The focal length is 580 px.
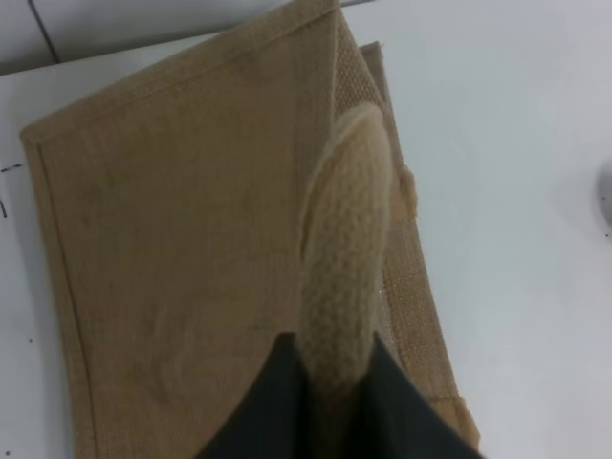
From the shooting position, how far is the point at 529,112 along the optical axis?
327mm

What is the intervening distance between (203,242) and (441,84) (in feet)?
0.516

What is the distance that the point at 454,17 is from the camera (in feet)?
1.096

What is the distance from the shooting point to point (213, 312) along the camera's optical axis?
29.4 cm

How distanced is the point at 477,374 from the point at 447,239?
2.80 inches

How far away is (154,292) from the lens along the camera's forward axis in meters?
0.306

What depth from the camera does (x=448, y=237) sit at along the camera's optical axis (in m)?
0.317

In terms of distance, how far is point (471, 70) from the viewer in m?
0.330

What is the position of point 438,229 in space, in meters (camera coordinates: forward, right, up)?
(0.318, 0.071, -0.001)

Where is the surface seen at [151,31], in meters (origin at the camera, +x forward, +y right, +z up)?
(0.377, -0.098, 0.124)

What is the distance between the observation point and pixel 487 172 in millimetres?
324

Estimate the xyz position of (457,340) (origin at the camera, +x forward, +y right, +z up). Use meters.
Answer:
(0.307, 0.078, -0.059)

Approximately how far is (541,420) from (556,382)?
2.0 centimetres

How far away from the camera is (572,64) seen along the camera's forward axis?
32.9 centimetres

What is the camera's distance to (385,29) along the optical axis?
0.335m

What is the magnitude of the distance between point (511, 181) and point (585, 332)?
3.45 inches

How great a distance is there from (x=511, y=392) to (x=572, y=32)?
198mm

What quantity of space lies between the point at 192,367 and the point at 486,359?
0.491 ft
